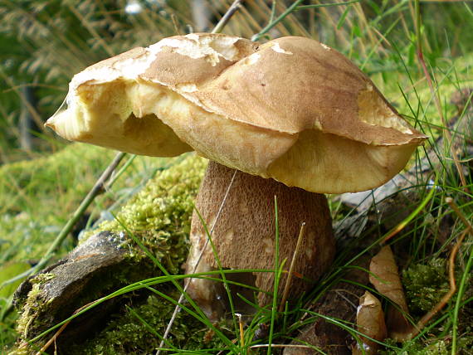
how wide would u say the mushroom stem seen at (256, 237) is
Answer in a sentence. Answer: The span of the mushroom stem seen at (256, 237) from edge to edge is 2.2 inches.
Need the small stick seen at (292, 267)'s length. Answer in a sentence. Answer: Tip to tip, the small stick seen at (292, 267) measures about 1.3 inches.
